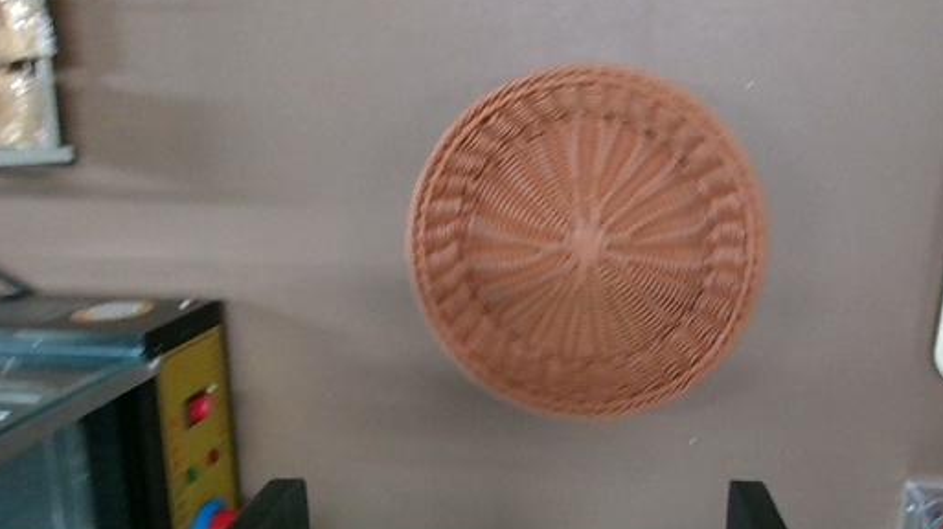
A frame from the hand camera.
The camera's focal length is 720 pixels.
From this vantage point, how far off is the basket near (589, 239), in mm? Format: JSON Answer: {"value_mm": 628}
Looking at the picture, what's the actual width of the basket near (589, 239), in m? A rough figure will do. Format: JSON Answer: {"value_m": 0.29}
